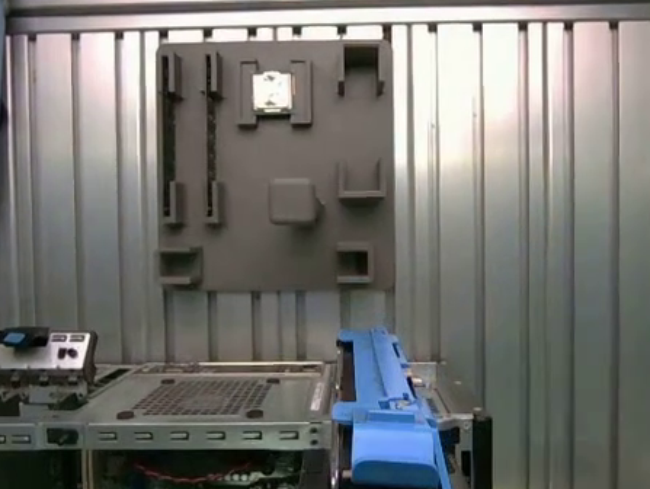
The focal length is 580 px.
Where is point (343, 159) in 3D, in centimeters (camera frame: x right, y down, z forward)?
(1.7, -7.4, 50.1)

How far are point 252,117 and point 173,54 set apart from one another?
82 mm

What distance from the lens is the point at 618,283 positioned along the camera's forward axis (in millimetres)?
497

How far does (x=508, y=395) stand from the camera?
1.648 ft

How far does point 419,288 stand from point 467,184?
10.1 centimetres

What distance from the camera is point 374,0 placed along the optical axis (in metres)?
0.51

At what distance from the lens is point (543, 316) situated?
501 millimetres

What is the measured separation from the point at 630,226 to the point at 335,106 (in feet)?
0.92

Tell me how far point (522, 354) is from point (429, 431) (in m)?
0.41

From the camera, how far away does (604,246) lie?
49.8 cm

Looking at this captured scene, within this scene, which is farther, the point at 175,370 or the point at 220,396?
the point at 175,370

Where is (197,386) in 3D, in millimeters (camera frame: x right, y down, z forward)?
(-95, 105, 426)

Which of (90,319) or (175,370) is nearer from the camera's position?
(175,370)

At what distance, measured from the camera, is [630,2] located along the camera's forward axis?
49.5 centimetres

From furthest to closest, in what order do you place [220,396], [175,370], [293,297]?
[293,297], [175,370], [220,396]

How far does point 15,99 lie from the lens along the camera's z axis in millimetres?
521

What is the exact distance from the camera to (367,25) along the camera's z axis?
20.00 inches

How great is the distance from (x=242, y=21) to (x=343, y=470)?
46.6cm

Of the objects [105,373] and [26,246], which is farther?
[26,246]

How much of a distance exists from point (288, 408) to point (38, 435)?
0.496 ft

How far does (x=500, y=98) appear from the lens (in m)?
0.50

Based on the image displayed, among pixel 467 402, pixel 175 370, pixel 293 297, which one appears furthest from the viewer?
pixel 293 297

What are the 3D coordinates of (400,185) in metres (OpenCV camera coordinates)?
(0.067, -0.052, 0.507)
